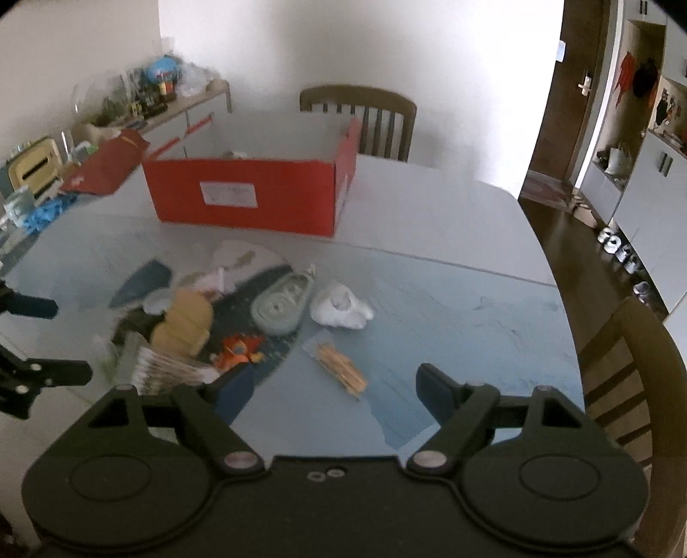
(1) What's the depth of the point at column 96, row 244 in this frame in millimetres? Number only.
Solution: 406
(2) does the point at column 181, row 361 exceed 100 mm in distance from the camera
(Y/N)
Solution: Y
(3) What is the depth value of the point at column 349, row 422 in millimetres? Number only.
Solution: 247
(4) Which is closer: the point at column 220, row 94, the point at column 267, row 319?
Solution: point at column 267, row 319
(5) Please report the distance between the lens and the point at column 345, row 85. I need it in millimetres. Number only.
Solution: 1017
(6) What depth does the camera see the point at column 397, row 34 at in millimetres? Number only.
Solution: 845
(7) I'd like to know the distance between the point at column 96, row 244 and the point at column 349, row 422. I need it in millimetres. Number only.
Solution: 466
(8) If you stretched a string from the point at column 220, row 94 straight to the point at column 181, row 361, how long would it be in millimetres? Number only.
Solution: 1249
